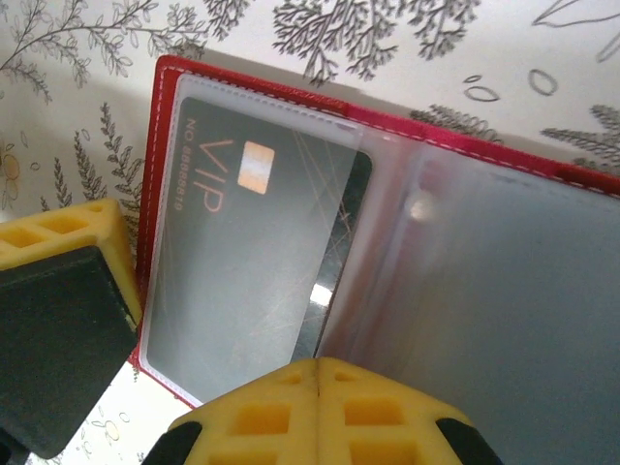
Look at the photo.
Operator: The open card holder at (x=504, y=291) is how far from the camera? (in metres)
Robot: around 0.076 m
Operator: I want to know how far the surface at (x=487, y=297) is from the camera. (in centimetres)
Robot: around 7.8 cm
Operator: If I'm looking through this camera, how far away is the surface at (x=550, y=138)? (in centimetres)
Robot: around 7.0 cm
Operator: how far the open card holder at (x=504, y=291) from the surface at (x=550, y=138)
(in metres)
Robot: around 0.031 m
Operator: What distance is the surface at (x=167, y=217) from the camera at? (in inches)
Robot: around 4.5 in
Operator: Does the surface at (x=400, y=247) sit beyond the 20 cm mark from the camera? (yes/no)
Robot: no
